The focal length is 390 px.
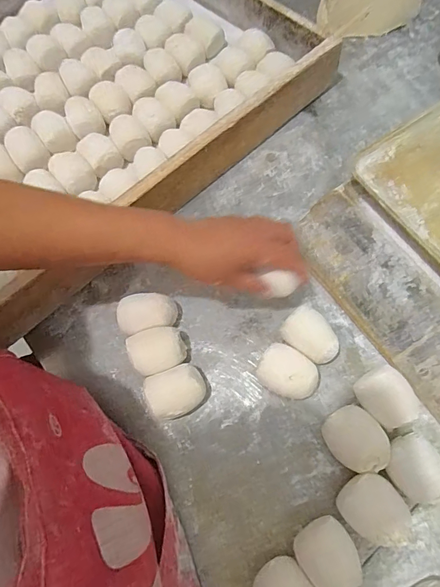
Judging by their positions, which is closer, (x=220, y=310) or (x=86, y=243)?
(x=86, y=243)

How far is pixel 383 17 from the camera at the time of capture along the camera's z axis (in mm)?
625

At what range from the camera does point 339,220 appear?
451 millimetres

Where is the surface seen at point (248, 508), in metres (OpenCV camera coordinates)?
(0.030, 0.222, 0.401)

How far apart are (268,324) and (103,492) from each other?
25.2 cm

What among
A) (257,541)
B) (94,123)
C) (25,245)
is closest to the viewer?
(25,245)

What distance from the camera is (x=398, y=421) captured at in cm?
38.5

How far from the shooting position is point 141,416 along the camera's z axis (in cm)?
44.5

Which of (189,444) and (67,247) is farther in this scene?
(189,444)

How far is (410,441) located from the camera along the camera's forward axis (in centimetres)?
37.4

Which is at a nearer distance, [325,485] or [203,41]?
[325,485]

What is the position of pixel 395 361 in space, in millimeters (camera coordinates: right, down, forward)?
(198, 76, 426)

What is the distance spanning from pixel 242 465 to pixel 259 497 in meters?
0.04

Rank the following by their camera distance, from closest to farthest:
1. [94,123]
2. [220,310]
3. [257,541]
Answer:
1. [257,541]
2. [220,310]
3. [94,123]

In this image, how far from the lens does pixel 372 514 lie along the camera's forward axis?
1.150 feet

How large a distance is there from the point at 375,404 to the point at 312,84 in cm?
45.4

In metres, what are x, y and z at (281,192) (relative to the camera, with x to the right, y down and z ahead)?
(0.088, -0.142, 0.544)

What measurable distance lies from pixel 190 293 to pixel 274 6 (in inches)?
17.82

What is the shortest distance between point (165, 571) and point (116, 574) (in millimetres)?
95

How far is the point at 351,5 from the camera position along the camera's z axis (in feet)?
2.01

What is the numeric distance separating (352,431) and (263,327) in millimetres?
153

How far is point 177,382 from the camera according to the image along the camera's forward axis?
41.7cm

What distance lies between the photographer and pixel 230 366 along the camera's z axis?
457mm
